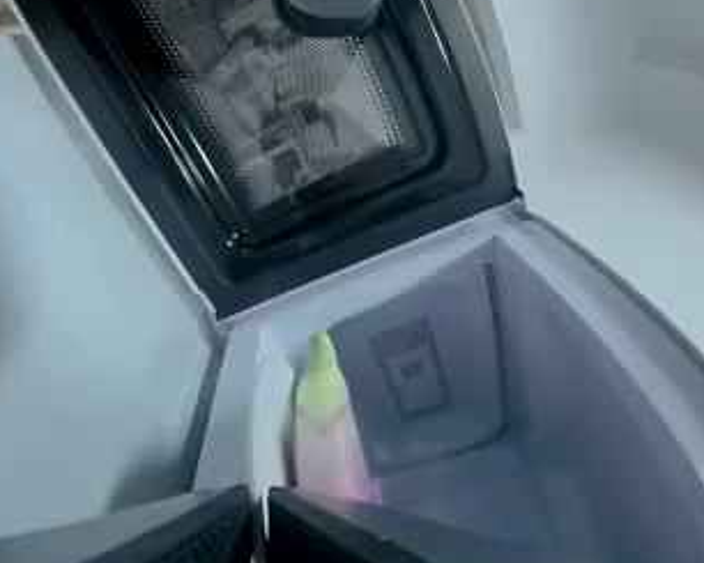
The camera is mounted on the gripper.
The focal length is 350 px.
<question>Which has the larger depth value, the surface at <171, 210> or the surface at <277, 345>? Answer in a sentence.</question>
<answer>Seen from the camera, of the surface at <171, 210> and the surface at <277, 345> the further one is the surface at <277, 345>.</answer>
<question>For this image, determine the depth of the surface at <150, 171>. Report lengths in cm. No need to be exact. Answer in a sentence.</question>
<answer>Relative to the camera, the surface at <150, 171> sits at a depth of 20 centimeters.</answer>
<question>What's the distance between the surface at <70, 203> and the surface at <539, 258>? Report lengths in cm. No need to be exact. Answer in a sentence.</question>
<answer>The distance from the surface at <70, 203> to the surface at <539, 258> is 28 centimeters.</answer>
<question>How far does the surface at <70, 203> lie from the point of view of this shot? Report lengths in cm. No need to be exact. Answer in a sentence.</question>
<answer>The photo places the surface at <70, 203> at a depth of 17 centimeters.</answer>
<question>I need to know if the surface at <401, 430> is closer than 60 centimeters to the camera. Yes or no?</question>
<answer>yes</answer>
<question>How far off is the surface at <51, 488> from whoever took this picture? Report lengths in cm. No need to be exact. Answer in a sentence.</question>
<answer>The camera sees the surface at <51, 488> at a depth of 9 centimeters.</answer>
